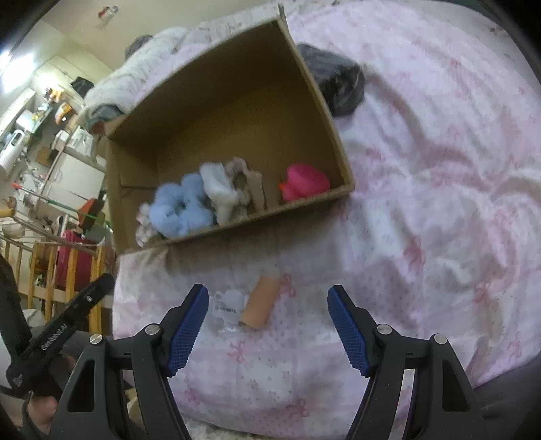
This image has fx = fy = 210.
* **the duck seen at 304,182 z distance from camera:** 19 centimeters.
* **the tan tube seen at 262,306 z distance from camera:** 19 centimeters.
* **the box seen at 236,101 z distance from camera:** 24 centimeters.
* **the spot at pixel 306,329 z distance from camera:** 17 centimeters.
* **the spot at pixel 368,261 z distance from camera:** 16 centimeters.
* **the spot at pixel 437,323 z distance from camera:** 12 centimeters.
